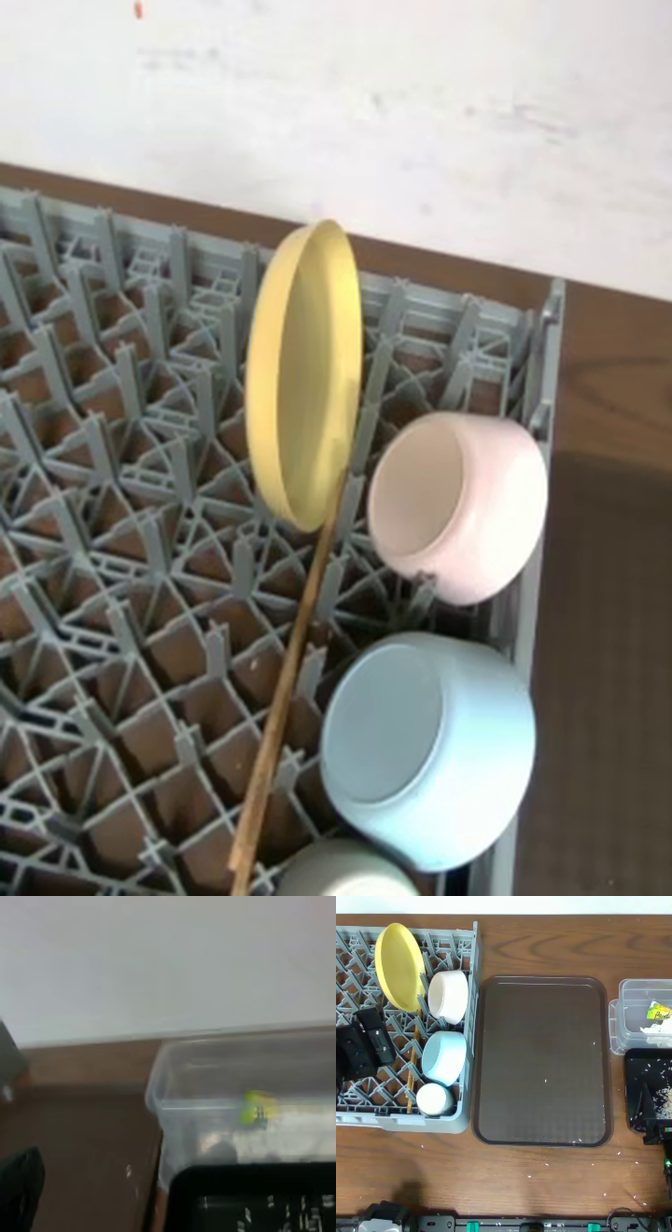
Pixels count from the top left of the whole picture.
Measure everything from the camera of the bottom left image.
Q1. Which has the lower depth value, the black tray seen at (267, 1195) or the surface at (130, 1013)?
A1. The black tray seen at (267, 1195) is in front.

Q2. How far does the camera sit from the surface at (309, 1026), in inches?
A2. That's 23.1 in.

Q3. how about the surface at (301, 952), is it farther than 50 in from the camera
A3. No

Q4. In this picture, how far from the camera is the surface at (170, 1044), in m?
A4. Approximately 0.349 m.

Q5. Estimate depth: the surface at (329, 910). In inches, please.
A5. It's roughly 19.4 in from the lens.

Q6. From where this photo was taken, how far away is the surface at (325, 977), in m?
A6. The camera is 0.546 m from the surface at (325, 977).

